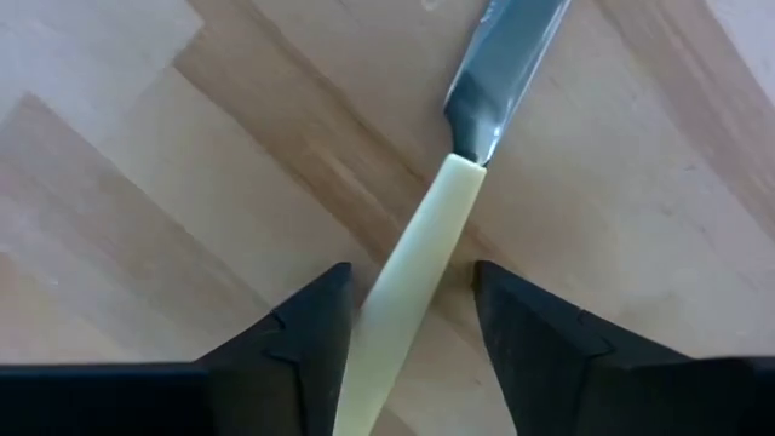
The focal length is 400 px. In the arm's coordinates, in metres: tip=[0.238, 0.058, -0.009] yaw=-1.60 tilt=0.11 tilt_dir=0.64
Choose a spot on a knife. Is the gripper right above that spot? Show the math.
Knife: at (426, 246)
Where the gripper would land: (423, 283)
Gap right in the picture ~ 0.000 m
Gap up in the picture ~ 0.013 m
Picture right, in the arm's axes = (cos(yaw), sin(yaw)) = (cos(-1.60), sin(-1.60)) = (-0.029, -1.000)
Picture up, in the arm's axes = (-sin(yaw), cos(yaw)) = (1.000, -0.029)
Move = gap right * picture right + gap up * picture up = 0.000 * (-0.029, -1.000) + 0.013 * (1.000, -0.029) = (0.013, 0.000) m
Target = tip + move = (0.238, 0.058) + (0.013, 0.000) = (0.251, 0.058) m
Distance to move = sqrt(0.013**2 + 0.000**2) = 0.013 m
Lined up (within 0.02 m)? 0.013 < 0.02, so yes
